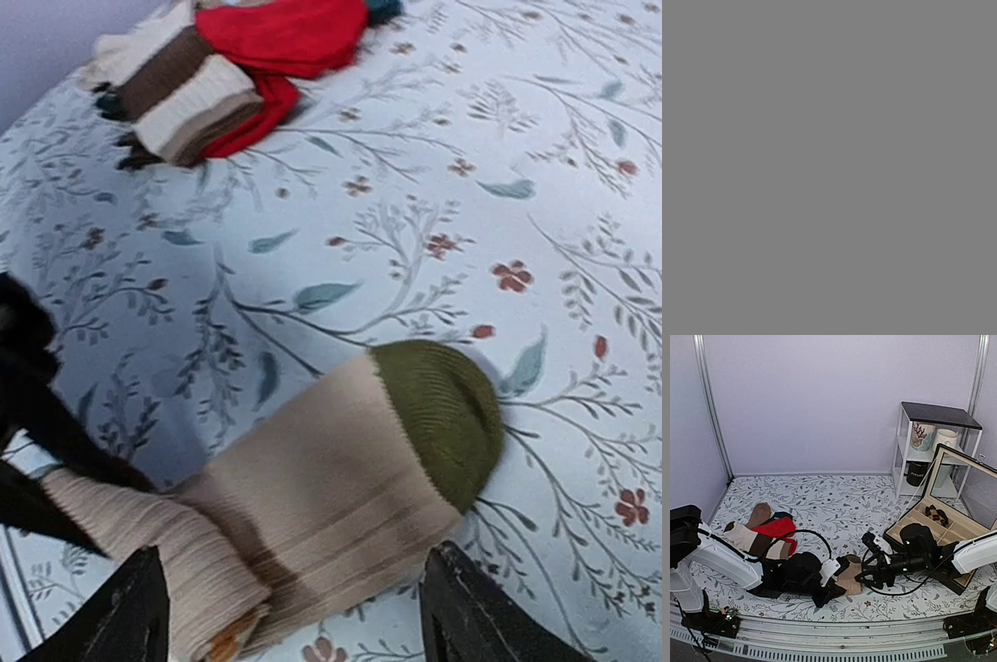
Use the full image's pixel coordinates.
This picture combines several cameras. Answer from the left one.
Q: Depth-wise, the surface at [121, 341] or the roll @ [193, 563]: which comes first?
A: roll @ [193, 563]
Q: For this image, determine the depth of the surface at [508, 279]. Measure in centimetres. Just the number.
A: 18.9
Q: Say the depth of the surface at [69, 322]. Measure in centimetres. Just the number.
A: 25.2
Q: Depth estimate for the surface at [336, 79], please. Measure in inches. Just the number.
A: 11.2
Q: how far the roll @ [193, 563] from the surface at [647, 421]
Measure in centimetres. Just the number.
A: 16.7
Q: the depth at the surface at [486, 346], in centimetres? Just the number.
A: 17.9
